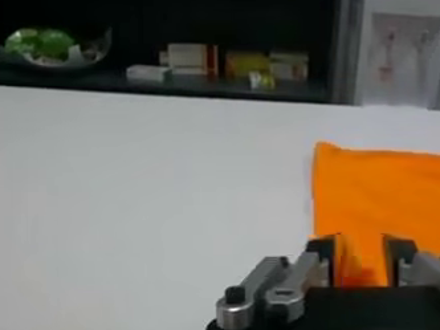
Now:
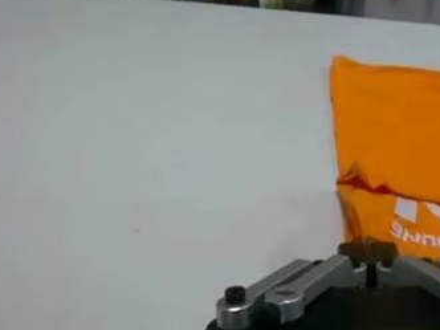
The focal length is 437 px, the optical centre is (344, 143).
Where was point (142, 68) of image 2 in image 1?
[88, 175]
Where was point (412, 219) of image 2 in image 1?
out of view
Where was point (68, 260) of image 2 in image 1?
out of view
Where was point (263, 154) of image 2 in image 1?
[209, 285]
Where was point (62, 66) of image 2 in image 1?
out of view
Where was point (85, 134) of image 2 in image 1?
out of view
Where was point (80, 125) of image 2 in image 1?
out of view
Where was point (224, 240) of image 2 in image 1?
out of view
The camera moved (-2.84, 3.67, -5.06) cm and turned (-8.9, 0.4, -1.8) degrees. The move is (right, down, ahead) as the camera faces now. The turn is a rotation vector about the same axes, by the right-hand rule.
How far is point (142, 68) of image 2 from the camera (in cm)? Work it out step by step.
Match in image 1: (88, 175)
Lens distortion: small
With the camera's turn undone = (88, 175) rotated by (8.9, -0.4, 1.8) degrees = (84, 99)
Disparity in x = 84 − 142 = -58 px
Pixels from centre = 84 − 344 = -260 px
Depth = (focal length × move right − pixels from centre × move ahead) / disparity = (437 × (-2.84) − (-260) × (-5.06)) / (-58) = (-1241.08 − 1315.6) / (-58) = -2556.68 / (-58) = 44.1 cm
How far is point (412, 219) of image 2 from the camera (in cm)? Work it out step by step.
Match in image 1: out of view, so can't triangulate
Depth ≈ 30.1 cm
